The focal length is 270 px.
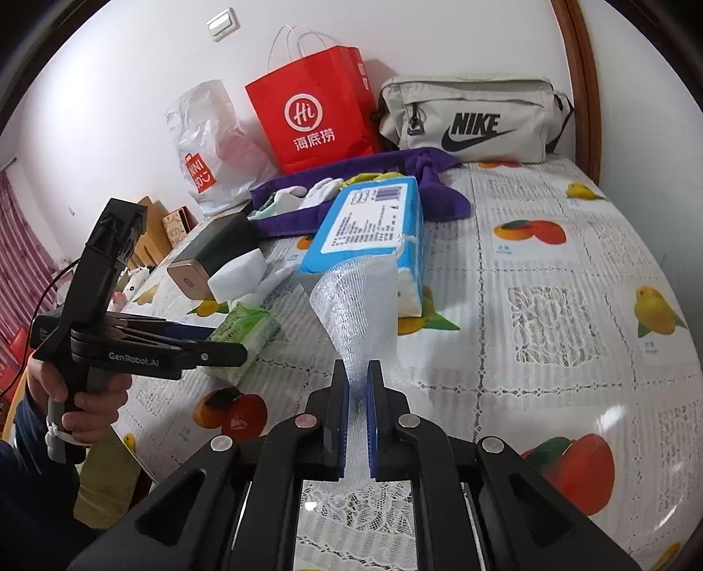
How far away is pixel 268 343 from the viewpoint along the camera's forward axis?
237 mm

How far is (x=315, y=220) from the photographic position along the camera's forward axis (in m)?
0.341

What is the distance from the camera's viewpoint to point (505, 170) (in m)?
0.369

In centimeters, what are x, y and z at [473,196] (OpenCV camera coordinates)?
(16.0, -14.1, 32.9)

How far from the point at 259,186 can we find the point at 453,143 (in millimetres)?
393

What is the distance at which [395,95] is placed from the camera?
1.301ft

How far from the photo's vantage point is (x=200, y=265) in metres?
0.291

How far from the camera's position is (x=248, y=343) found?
209 millimetres

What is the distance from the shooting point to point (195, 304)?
1.083 ft

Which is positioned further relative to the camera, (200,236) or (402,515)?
(200,236)

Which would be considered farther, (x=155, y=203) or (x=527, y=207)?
(x=155, y=203)

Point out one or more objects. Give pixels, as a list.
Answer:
- clear bubble-wrap sheet [358, 302]

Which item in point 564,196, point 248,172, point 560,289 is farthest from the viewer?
point 248,172

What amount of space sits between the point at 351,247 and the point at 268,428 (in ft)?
0.494

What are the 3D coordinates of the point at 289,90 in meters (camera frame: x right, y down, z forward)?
(-0.135, -0.416, 0.411)

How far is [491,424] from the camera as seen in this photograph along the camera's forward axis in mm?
136

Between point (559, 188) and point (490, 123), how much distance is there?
0.538ft

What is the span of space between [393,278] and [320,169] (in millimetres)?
434
